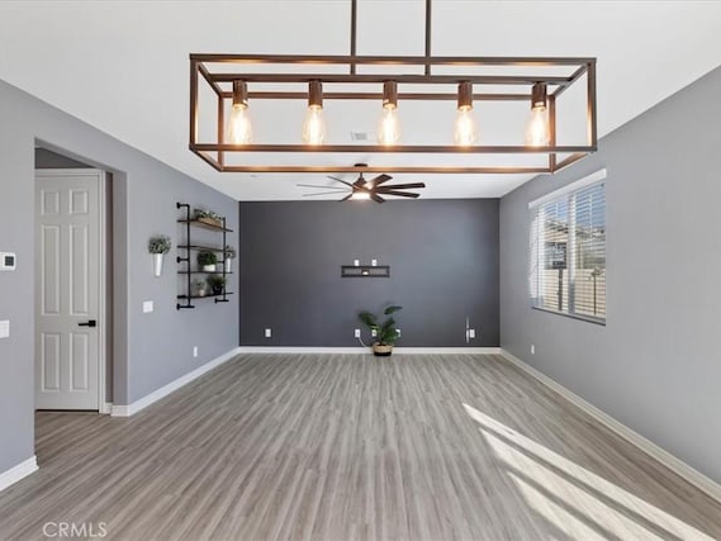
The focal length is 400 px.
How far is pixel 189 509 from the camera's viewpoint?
7.87 feet

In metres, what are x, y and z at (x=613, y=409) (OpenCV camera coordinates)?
(2.26, 1.24, 3.59)

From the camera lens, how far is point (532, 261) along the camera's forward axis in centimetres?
554

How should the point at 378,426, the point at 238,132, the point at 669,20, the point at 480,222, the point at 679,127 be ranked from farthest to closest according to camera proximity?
the point at 480,222 > the point at 378,426 > the point at 679,127 > the point at 669,20 > the point at 238,132

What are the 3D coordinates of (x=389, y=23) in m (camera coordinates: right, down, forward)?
(0.15, -1.27, 2.07)

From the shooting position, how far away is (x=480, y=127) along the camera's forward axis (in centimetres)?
343

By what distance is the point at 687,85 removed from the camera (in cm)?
271

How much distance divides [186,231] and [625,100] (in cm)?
479

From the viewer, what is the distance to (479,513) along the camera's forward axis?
233 centimetres

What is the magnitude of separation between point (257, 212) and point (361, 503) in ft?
18.1

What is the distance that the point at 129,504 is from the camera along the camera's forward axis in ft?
8.08

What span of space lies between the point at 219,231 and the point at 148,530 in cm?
444

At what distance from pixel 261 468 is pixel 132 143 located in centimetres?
324

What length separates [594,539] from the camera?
2.12 metres

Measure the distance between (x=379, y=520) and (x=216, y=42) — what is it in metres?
2.83

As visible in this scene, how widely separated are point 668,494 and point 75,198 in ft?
17.9

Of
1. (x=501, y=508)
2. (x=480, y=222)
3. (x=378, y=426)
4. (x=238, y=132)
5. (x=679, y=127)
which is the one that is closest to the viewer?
(x=238, y=132)

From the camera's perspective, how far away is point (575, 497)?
249 cm

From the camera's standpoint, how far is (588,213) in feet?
13.6

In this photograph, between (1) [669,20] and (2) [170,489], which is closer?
(1) [669,20]

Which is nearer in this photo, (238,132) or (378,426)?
(238,132)

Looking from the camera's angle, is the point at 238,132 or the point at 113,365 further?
the point at 113,365

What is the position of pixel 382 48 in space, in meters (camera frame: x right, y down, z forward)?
(0.12, -1.27, 2.32)
